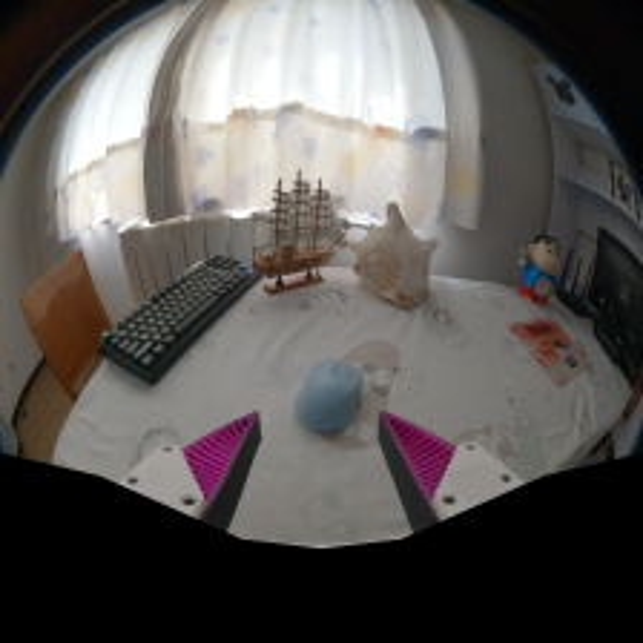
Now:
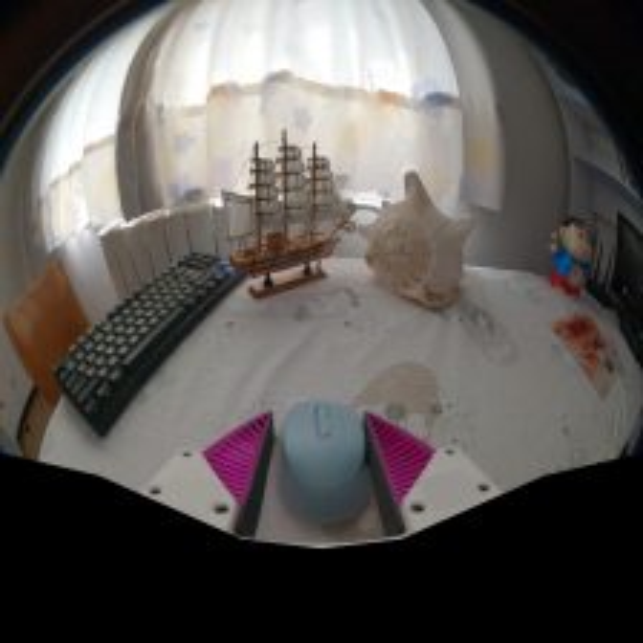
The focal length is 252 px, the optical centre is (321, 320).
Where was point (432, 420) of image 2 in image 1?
[393, 375]
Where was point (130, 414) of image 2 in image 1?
[177, 368]
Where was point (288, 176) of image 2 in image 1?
[300, 204]
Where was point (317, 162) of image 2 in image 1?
[321, 193]
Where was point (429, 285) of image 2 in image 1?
[400, 289]
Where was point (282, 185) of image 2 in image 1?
[295, 210]
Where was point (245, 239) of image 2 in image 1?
[266, 249]
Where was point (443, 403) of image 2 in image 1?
[402, 366]
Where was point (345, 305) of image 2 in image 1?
[337, 301]
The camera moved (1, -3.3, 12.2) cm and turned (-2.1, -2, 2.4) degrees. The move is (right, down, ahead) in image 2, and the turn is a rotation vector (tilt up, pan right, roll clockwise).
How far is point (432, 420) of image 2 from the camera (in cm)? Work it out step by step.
Same point in image 1: (393, 375)
Lens distortion: too large to triangulate
Depth by eye ≈ 19.6 cm
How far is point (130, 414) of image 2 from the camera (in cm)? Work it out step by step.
Same point in image 1: (177, 368)
Lens distortion: too large to triangulate
Depth by eye ≈ 17.9 cm
